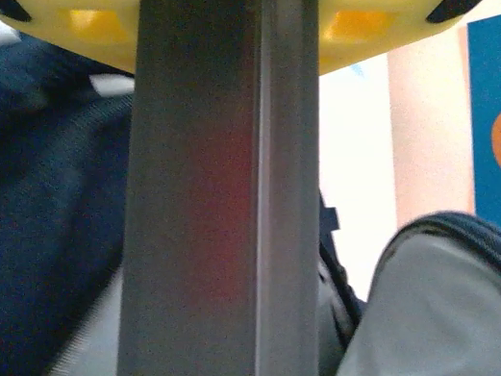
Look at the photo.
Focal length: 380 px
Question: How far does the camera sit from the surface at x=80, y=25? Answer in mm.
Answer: It's 68 millimeters away.

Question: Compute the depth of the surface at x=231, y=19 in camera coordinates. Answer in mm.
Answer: Roughly 55 millimeters.

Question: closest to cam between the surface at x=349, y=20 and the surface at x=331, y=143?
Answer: The surface at x=349, y=20 sits closer.

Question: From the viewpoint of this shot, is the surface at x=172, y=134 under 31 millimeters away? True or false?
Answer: false

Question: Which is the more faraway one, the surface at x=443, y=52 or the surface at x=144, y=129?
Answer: Farther: the surface at x=443, y=52

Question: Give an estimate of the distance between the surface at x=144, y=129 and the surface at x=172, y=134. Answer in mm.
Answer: About 4 millimeters, straight-line.

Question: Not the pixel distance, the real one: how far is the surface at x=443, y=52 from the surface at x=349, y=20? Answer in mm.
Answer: Estimated: 777 millimeters.

